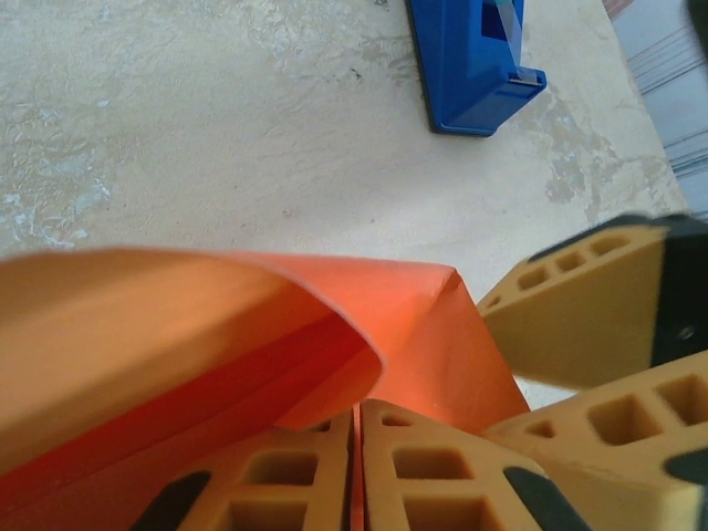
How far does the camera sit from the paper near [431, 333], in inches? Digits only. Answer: 4.3
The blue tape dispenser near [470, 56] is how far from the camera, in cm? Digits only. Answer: 28.8
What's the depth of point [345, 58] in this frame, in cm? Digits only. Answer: 30.1
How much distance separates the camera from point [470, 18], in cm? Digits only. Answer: 28.5
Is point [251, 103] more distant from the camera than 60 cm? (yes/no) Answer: No
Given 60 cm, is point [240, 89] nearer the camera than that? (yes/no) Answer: Yes
